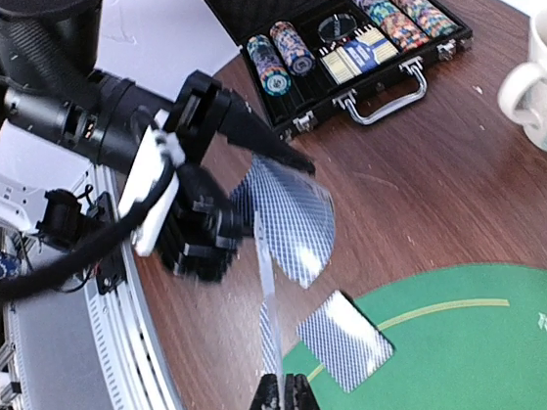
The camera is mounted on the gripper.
I want to know how far point (443, 221) is from the camera. In inches, please. Answer: around 12.0 inches
I want to know how far point (267, 27) is from the camera. In inches, please. Answer: around 19.2 inches
I want to know how far point (294, 139) is from the camera. In inches, please. Answer: around 16.9 inches
